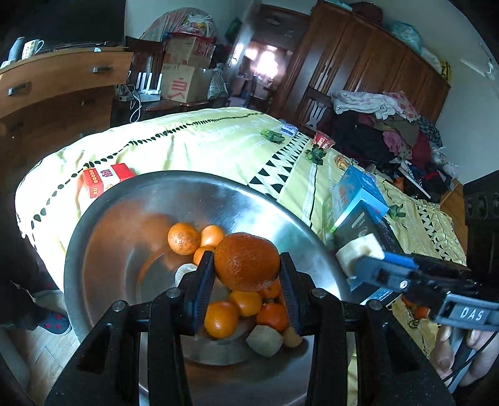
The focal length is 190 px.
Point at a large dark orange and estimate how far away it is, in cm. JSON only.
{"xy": [246, 262], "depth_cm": 10.2}
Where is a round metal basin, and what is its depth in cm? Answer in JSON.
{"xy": [103, 237], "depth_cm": 13.2}
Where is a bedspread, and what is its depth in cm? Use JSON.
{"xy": [203, 140], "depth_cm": 55.3}
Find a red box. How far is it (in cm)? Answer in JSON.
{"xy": [105, 179], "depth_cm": 23.3}
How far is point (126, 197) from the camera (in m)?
0.167
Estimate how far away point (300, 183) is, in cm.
56.8
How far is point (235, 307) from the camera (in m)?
0.177
